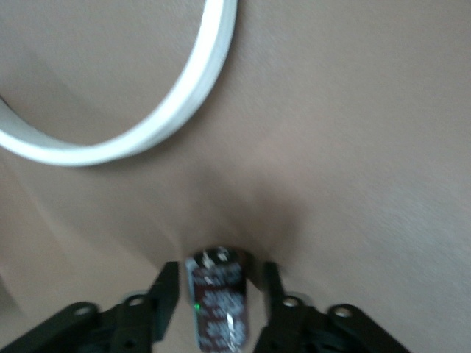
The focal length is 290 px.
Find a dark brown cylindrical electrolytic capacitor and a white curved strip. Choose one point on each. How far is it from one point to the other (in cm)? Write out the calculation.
Dark brown cylindrical electrolytic capacitor: pixel (216, 268), depth ≈ 13.5 cm
White curved strip: pixel (20, 137), depth ≈ 14.8 cm
Difference in the image plane ≈ 12.2 cm
Depth difference = 14.8 - 13.5 = 1.3 cm
Distance = √(difference in the image plane² + depth difference²) = √(12.2² + 1.3²) = 12.3 cm
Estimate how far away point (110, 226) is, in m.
0.169
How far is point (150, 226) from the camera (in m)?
0.164
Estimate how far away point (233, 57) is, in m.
0.138
